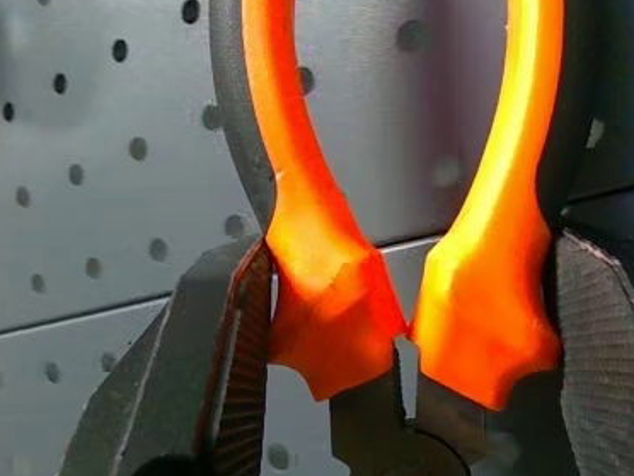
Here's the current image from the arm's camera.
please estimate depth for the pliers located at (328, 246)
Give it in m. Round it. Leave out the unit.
0.09
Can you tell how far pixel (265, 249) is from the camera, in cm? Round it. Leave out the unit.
9
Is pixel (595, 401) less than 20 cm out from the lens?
Yes.
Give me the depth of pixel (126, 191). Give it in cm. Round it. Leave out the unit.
16
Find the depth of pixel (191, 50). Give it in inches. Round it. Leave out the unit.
6
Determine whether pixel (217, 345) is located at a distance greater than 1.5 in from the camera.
Yes.
